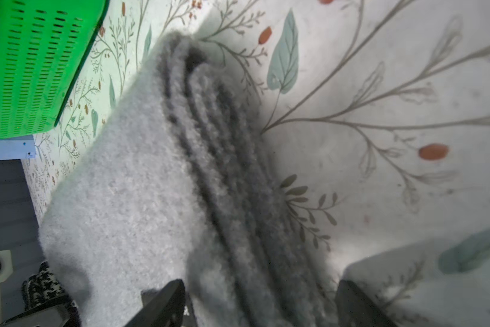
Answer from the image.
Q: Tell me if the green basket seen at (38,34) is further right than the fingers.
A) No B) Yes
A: A
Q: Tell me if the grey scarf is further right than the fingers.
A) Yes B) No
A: B
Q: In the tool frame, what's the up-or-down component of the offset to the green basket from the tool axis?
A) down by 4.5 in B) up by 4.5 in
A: B
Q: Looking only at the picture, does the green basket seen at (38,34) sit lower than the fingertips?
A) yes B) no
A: B
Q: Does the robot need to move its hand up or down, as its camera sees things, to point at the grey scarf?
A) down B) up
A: B
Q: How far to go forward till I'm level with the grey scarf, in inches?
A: 0.7 in
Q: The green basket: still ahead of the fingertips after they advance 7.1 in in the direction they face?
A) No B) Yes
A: A
